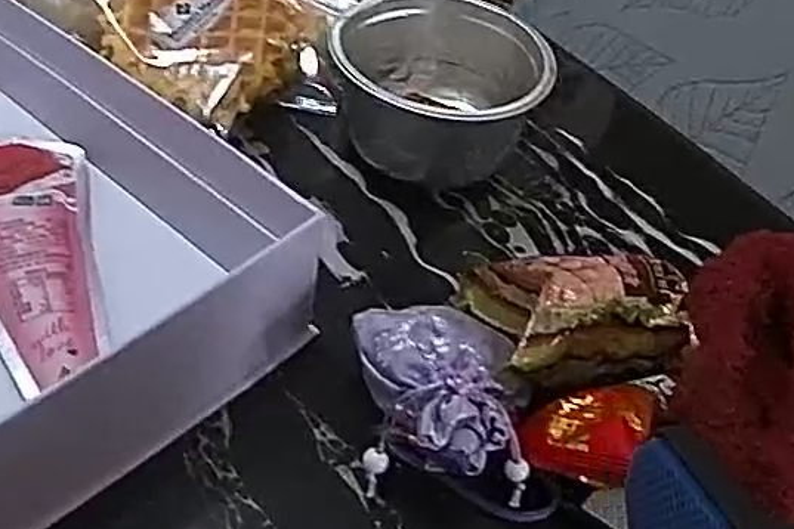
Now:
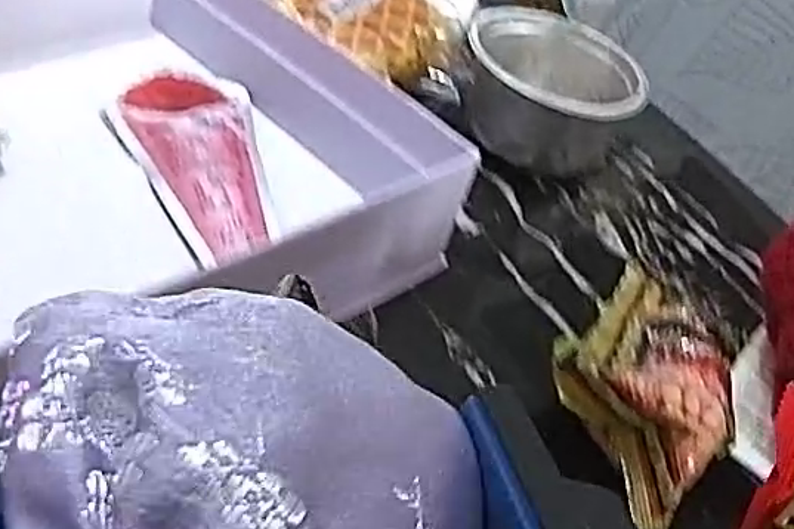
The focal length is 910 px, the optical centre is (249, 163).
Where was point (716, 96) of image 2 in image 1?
[666, 27]
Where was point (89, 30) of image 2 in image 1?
out of view
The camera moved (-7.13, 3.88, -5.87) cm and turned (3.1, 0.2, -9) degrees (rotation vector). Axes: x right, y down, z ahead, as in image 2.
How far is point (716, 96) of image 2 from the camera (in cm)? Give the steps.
Match in image 1: (666, 27)
Lens distortion: too large to triangulate
Estimated depth ≈ 70.9 cm
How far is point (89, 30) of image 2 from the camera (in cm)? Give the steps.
Match in image 1: out of view, so can't triangulate
Estimated depth ≈ 47.0 cm
